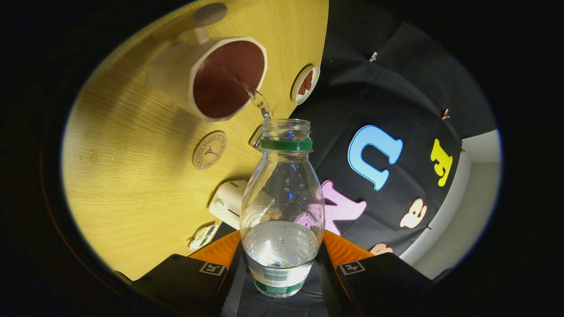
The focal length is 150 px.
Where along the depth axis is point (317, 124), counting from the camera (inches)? 28.2 in
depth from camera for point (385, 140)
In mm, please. 672 mm
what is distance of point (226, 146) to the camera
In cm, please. 32.5 cm
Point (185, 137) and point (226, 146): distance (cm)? 12.8 cm
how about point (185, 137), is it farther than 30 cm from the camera No
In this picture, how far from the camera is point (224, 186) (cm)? 38.2 cm
